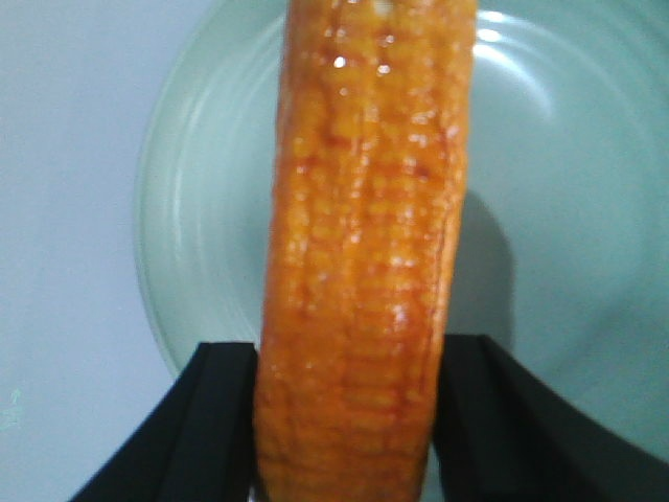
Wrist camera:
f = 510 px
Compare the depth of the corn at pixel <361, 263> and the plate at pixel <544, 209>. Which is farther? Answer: plate
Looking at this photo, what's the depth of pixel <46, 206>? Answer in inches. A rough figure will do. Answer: 9
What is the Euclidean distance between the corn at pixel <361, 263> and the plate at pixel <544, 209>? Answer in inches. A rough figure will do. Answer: 4
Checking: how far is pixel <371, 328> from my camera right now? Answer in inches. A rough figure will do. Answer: 4
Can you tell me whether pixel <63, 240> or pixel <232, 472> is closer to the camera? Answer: pixel <232, 472>
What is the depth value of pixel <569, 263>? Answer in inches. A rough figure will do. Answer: 6
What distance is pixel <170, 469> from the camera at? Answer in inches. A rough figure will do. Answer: 3
